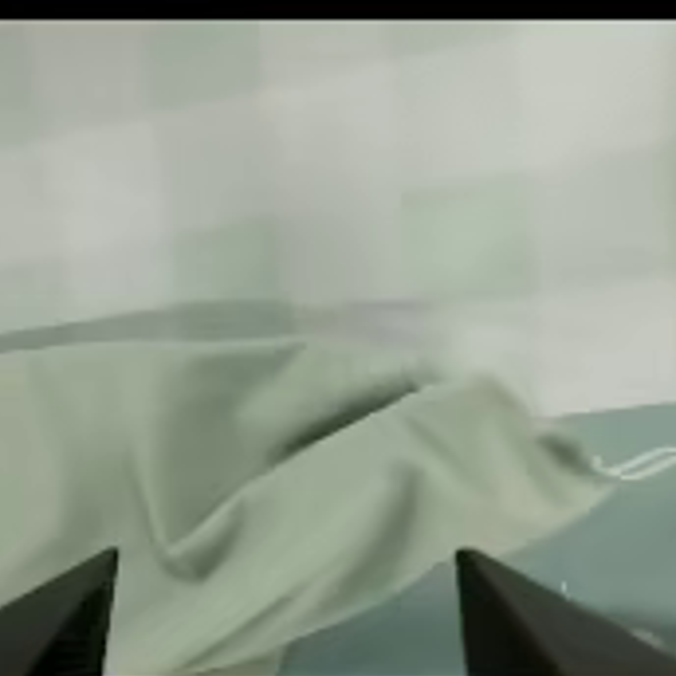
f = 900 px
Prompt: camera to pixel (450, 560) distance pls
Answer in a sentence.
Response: Pixel (450, 560) sits about 31.2 cm away.

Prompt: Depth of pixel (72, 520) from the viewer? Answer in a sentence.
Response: The camera is 33.7 cm from pixel (72, 520).

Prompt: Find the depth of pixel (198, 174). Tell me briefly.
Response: Maybe 31.4 cm.

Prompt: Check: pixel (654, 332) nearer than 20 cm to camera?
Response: No.

